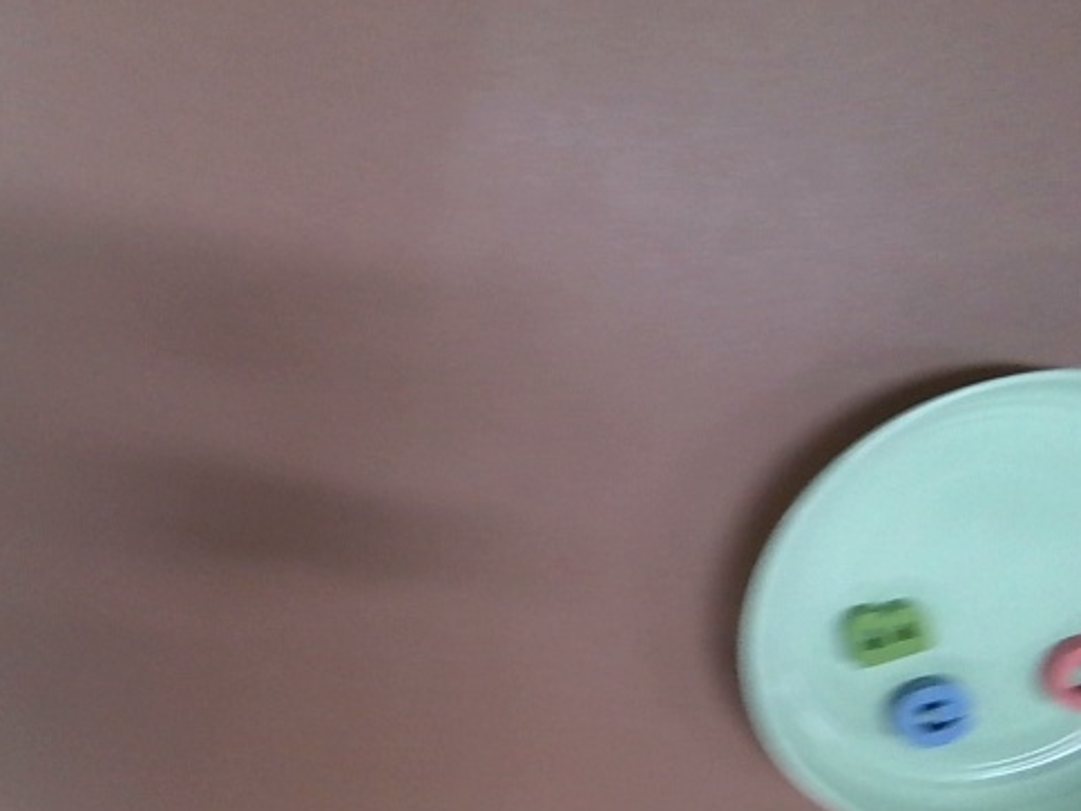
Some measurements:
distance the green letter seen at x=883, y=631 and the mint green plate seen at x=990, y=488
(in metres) 0.069
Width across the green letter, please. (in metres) 0.034
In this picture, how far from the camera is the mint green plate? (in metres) 0.334
